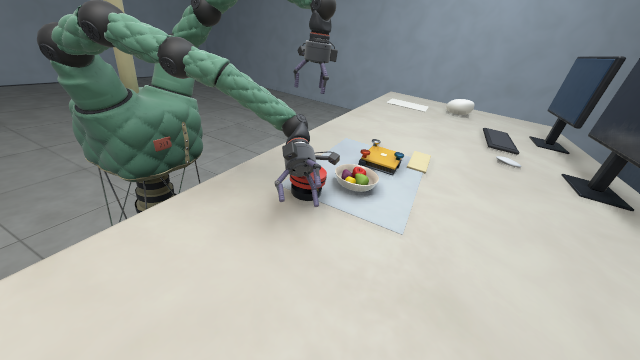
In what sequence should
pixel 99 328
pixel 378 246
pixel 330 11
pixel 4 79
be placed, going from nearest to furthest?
pixel 99 328, pixel 378 246, pixel 330 11, pixel 4 79

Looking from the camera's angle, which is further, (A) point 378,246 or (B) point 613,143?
(B) point 613,143

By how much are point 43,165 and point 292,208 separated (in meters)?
2.542

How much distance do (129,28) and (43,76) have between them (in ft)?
16.700

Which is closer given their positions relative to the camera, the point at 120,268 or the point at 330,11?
the point at 120,268

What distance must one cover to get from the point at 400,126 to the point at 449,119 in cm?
65.3

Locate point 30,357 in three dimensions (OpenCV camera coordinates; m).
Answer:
(-0.395, 0.242, 0.354)

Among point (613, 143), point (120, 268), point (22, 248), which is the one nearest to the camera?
point (120, 268)

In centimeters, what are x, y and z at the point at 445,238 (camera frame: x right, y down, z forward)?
(34.4, 16.1, 71.2)

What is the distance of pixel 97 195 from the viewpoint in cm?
185.9

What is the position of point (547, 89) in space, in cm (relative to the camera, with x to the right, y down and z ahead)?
(332.8, -132.4, 379.7)

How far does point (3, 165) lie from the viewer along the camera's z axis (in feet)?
6.600

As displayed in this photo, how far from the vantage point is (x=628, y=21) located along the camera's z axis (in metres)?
3.222

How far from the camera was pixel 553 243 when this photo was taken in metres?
0.764

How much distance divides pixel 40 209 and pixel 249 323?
6.807 ft

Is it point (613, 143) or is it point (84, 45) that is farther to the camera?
point (613, 143)

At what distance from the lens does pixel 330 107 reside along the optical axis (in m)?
5.152

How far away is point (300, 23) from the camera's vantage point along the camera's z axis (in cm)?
500.9

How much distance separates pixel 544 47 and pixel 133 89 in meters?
4.925

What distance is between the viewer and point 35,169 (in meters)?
2.024

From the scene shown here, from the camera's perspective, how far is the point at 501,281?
60.1 centimetres

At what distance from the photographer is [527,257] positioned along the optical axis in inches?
27.18

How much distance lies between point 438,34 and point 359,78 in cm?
143.8
